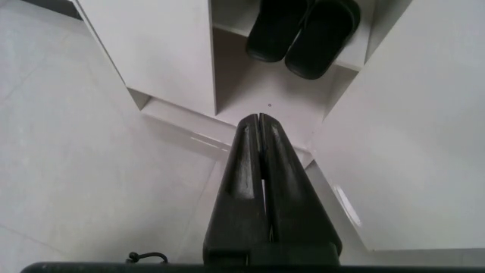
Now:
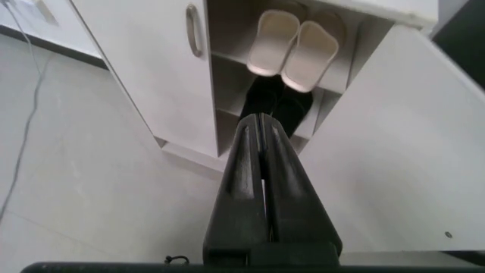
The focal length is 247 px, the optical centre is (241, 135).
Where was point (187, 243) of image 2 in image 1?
[169, 236]
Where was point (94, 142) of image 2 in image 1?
[56, 107]
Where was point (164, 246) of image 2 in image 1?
[136, 240]
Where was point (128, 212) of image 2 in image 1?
[92, 194]
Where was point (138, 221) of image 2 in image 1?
[104, 205]
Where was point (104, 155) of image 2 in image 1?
[68, 122]
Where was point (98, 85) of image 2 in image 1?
[67, 41]
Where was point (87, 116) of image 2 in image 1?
[51, 77]
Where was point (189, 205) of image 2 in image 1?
[173, 186]
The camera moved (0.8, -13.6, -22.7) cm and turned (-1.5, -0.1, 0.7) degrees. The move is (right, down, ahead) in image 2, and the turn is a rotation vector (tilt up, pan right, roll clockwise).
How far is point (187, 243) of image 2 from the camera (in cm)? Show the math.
In image 1: (169, 236)
Lens distortion: small
With the camera's turn undone = (169, 236) rotated by (1.5, 0.1, -0.7) degrees = (171, 229)
Parallax in x = 171 − 187 = -16 px
Pixels from centre = 171 − 241 = -70 px
Depth = (focal length × move right − pixels from centre × move ahead) / parallax = (247 × 0.8 − (-70) × (-22.7)) / (-16) = (197.6 − 1589) / (-16) = -1391.4 / (-16) = 87.0 cm
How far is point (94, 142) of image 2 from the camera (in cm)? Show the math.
In image 1: (56, 107)
Lens distortion: small
With the camera's turn undone = (56, 107) rotated by (1.5, 0.1, -0.7) degrees = (56, 103)
Parallax in y = 103 − 142 = -39 px
Pixels from centre = 103 − 135 = -32 px
Depth = (focal length × move down − pixels from centre × move ahead) / parallax = (247 × (-13.6) − (-32) × (-22.7)) / (-39) = (-3359.2 − 726.4) / (-39) = -4085.6 / (-39) = 104.8 cm
